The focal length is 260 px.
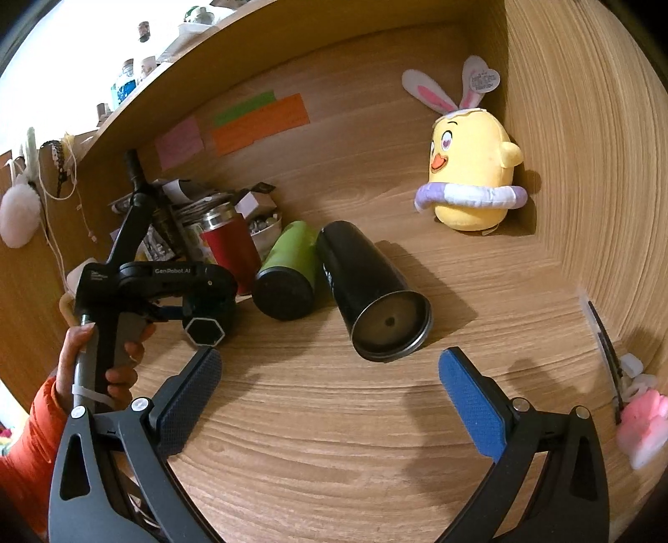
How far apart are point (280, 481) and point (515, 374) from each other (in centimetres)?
17.4

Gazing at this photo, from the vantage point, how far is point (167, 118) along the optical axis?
1.239 ft

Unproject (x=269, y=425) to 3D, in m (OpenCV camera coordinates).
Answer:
(-0.045, 0.111, 0.166)

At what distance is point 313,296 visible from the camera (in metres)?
0.27

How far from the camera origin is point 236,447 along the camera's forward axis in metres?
0.15

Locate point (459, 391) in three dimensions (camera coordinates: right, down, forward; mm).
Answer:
(52, 46, 87)

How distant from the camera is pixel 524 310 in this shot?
18.2 centimetres

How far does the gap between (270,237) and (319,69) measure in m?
0.33

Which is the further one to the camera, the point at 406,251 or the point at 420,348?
the point at 406,251

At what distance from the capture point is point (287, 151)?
44.8 centimetres

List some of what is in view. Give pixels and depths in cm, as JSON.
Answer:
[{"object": "tabletop", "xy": [334, 418], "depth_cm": 16.1}]

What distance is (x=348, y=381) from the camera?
0.611 feet

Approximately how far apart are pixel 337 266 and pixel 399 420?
142mm

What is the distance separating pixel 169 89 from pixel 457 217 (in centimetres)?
46.2

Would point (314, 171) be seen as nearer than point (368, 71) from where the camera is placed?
No

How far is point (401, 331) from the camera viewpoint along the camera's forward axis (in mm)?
189

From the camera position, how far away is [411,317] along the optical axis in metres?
0.18

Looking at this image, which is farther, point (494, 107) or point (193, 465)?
point (494, 107)
